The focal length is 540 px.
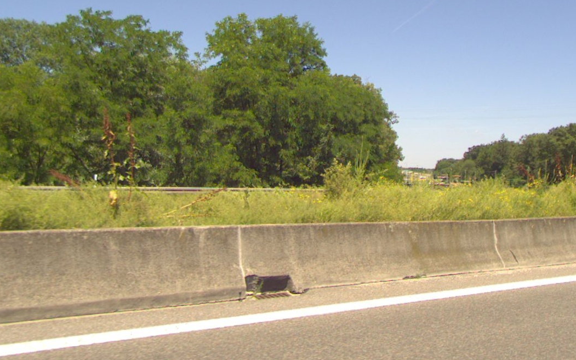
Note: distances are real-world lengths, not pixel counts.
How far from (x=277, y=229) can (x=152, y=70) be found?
92.6 feet

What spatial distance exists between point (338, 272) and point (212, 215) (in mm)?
2305

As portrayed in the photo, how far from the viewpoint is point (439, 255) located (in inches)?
355

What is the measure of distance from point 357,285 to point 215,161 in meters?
32.2

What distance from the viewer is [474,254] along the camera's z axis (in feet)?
31.2

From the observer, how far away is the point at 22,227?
5.96 meters

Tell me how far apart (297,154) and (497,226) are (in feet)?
110

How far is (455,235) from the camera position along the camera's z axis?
9361 millimetres

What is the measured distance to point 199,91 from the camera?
1261 inches

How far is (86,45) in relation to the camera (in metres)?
30.1

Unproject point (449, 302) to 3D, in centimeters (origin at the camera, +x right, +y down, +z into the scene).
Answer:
(202, 148, 691)

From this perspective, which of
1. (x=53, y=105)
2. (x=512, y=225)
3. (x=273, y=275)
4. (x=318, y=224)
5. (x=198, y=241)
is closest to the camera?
(x=198, y=241)

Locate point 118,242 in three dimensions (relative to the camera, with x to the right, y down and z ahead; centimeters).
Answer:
(-202, 71, 630)

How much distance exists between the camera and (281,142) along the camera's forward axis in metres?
39.7

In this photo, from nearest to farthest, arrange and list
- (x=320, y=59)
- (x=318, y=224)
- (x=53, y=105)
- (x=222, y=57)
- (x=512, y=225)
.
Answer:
(x=318, y=224)
(x=512, y=225)
(x=53, y=105)
(x=222, y=57)
(x=320, y=59)

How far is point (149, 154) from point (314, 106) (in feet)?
65.6

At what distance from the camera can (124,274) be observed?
628 centimetres

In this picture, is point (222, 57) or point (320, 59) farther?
point (320, 59)

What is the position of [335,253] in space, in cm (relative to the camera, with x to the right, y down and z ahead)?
(69, 103, 797)

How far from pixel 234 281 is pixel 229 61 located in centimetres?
3317

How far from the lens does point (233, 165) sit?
1556 inches
